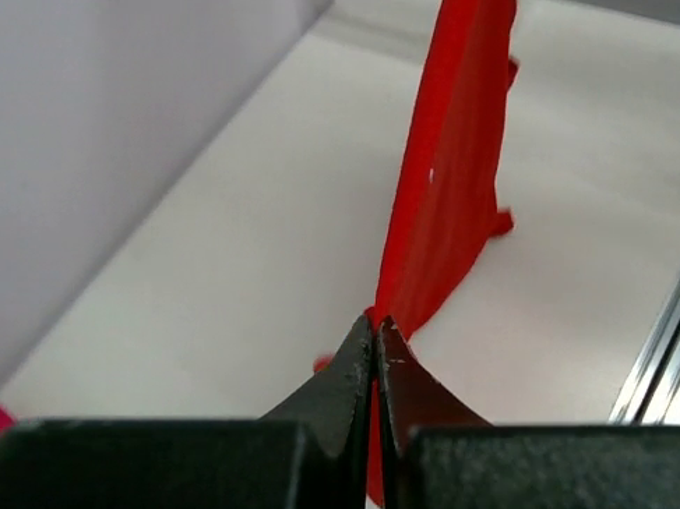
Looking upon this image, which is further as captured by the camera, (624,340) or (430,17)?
(430,17)

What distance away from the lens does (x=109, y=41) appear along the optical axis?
71.6 centimetres

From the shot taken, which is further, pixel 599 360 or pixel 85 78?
pixel 85 78

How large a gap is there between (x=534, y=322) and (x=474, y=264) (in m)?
0.105

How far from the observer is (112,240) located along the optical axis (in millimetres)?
843

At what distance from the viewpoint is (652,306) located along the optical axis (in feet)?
1.946

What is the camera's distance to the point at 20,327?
0.782m

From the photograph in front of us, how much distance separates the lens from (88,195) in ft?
2.570

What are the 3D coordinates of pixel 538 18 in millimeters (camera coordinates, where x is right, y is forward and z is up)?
(314, 845, 374)

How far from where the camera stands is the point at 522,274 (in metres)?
0.654

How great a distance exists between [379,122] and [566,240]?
1.102 ft

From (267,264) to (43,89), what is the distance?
0.342m

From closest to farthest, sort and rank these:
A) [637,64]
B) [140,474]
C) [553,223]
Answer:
1. [140,474]
2. [553,223]
3. [637,64]

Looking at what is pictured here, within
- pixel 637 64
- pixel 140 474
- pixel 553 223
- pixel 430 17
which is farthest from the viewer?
pixel 430 17

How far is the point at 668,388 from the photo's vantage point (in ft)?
1.797

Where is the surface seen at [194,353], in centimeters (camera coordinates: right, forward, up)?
(-19.0, 73.0, -13.1)

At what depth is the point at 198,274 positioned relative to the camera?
0.789m

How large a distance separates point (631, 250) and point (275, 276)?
455mm

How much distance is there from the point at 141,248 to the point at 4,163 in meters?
0.217

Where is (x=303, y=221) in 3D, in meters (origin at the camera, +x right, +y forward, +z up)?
(-0.051, 0.784, 0.047)

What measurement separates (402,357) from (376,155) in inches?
28.05

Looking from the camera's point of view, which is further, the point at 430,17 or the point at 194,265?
the point at 430,17

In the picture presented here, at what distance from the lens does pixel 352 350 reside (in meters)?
0.117
